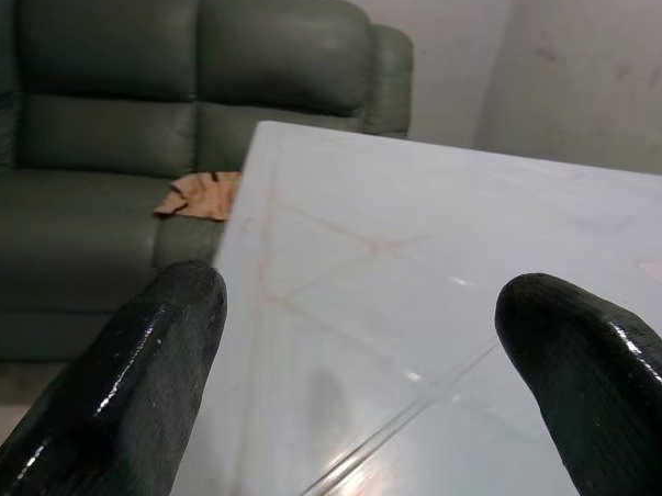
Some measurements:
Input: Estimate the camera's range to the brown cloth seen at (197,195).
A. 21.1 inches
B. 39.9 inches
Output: B.
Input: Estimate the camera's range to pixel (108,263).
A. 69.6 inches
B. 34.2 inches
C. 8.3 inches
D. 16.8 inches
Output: B.
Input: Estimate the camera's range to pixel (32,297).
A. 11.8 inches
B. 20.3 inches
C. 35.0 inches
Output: C.
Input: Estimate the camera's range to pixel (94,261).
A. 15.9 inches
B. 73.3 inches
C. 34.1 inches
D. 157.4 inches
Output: C.
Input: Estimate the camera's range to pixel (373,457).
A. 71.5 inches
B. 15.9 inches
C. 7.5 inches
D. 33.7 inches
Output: C.
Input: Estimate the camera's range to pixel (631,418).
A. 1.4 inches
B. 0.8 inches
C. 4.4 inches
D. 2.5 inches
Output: D.
